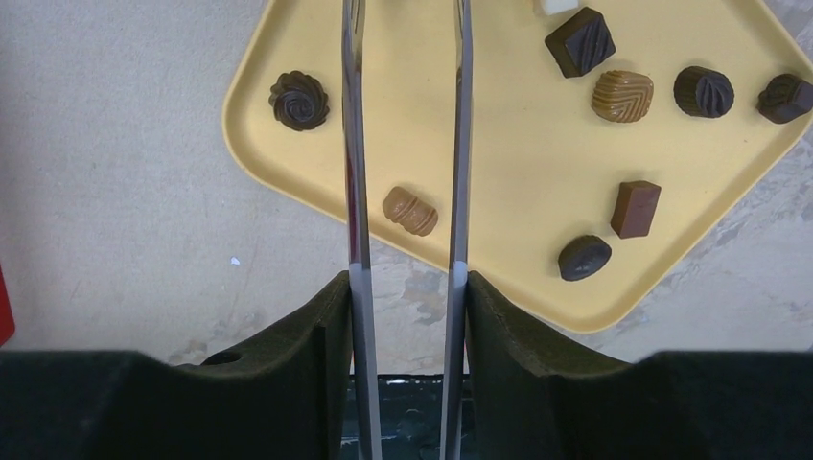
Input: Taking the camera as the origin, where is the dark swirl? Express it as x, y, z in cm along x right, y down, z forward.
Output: (-5.5, -6.5, 20.0)
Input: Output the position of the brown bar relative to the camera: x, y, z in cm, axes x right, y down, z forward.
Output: (14.1, -1.9, 26.4)
